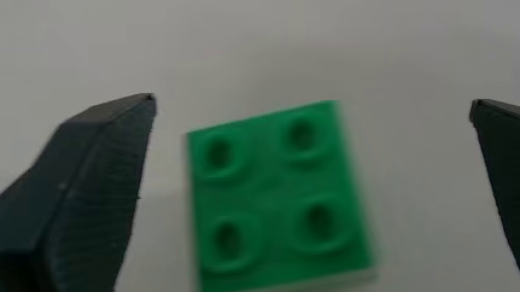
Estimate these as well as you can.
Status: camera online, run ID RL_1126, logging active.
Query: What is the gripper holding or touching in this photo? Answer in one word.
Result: Nothing
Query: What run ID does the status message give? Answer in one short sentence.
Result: The run ID is RL_1126.
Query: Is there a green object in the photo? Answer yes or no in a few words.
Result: Yes, there is.
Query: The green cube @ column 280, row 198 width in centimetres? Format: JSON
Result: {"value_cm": 3.3}
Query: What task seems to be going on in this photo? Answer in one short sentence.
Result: The gripper seems to be lining up to pick up a green block.
